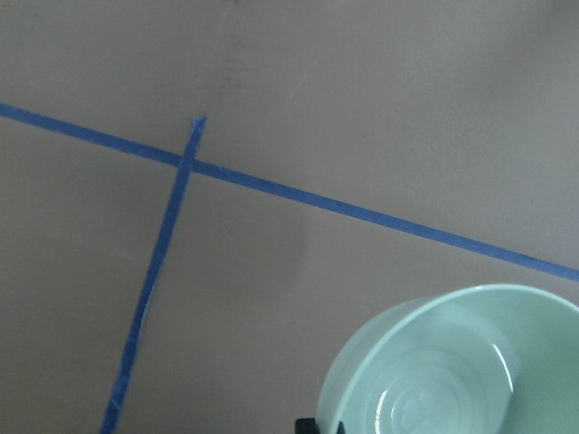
Query: The spot at (x=320, y=38) — depth, in mm?
Result: 366 millimetres
Query: In three-dimensional space, how far apart are the spot at (x=99, y=43) and the spot at (x=38, y=419), in mm?
Result: 281 millimetres
Query: please estimate depth for the spot at (x=412, y=284)
I need it in mm.
Result: 347 millimetres
Query: whether the spot at (x=99, y=43) is farther from the viewer than the spot at (x=38, y=419)
(Y/N)
Result: Y
Query: Which has the larger depth value, the spot at (x=493, y=206) or the spot at (x=48, y=144)?
Result: the spot at (x=493, y=206)
Query: What is the direct line distance between the spot at (x=204, y=126) and the spot at (x=48, y=144), in mm?
Result: 117 millimetres
Query: How far away from the viewer does the spot at (x=204, y=126) sit, in mm?
Result: 338 millimetres
Query: how far between the spot at (x=493, y=206) and the spot at (x=320, y=38)
I need it in mm.
Result: 211 millimetres
